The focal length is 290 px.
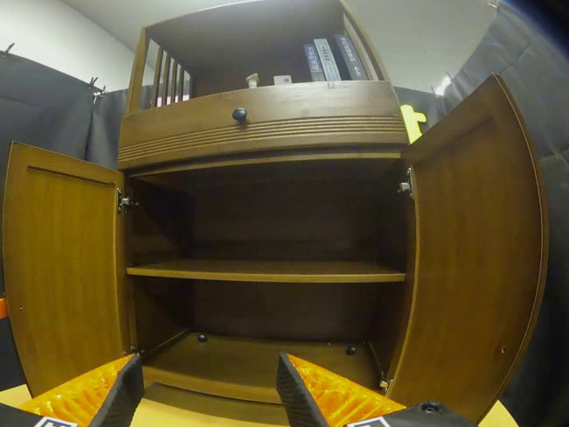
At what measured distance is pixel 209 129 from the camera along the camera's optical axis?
0.47 m

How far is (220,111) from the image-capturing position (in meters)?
0.47

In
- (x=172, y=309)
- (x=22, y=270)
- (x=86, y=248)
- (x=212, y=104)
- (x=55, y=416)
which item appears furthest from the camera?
(x=172, y=309)

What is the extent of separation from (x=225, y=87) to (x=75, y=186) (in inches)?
26.58

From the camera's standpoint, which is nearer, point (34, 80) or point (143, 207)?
point (143, 207)

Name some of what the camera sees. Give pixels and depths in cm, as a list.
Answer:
- wooden shoe cabinet [262, 125]: 45.9 cm

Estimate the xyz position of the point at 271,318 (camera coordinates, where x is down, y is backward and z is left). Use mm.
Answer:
(340, -764, 27)

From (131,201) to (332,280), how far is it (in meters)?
0.41

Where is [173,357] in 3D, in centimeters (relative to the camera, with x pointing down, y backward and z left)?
(40.1, -56.5, 25.5)

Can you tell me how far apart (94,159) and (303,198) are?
0.96 metres

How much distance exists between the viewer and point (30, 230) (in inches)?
10.82

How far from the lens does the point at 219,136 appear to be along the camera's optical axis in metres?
0.46

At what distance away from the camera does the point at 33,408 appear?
4.6 cm

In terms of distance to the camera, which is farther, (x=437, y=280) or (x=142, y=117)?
(x=142, y=117)

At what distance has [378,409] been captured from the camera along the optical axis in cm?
8.0

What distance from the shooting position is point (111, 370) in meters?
0.10

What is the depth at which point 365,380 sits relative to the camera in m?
0.50

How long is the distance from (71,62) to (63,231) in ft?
5.00
